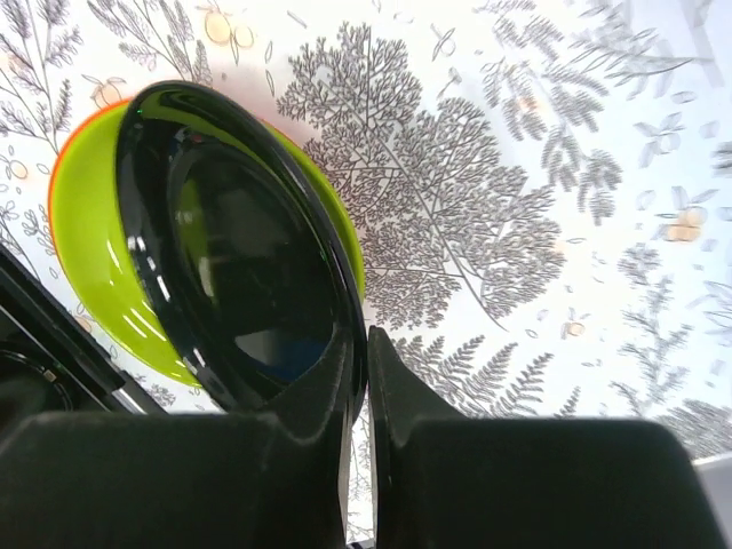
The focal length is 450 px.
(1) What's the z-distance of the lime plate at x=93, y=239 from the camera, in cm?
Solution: Around 21.5 centimeters.
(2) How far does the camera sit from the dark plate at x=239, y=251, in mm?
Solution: It's about 176 millimeters away.
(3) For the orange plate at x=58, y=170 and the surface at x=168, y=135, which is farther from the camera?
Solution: I think the orange plate at x=58, y=170.
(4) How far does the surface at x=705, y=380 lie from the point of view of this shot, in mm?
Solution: I'd estimate 234 millimeters.
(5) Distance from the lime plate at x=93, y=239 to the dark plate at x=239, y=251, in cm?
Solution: Roughly 9.2 centimeters.
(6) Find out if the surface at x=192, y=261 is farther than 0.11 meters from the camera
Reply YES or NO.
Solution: YES
